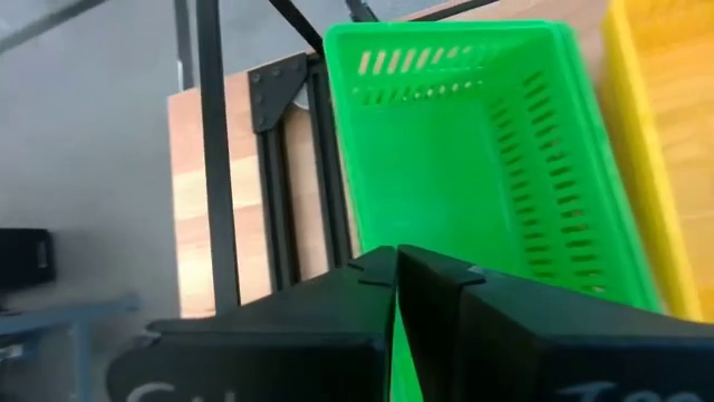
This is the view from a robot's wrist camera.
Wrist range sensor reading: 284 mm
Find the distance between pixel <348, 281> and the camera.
7.0 centimetres

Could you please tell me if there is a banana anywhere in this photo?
No, there is no banana in view.

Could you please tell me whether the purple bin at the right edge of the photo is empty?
That bin is yellow, not purple.

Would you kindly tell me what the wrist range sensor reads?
284 mm

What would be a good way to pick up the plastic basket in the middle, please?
Grip it firmly by its rim and lift it evenly so that it doesn't tip.

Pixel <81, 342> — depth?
120.8 centimetres

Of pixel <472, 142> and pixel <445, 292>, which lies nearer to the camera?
pixel <445, 292>

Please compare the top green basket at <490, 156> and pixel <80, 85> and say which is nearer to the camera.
the top green basket at <490, 156>

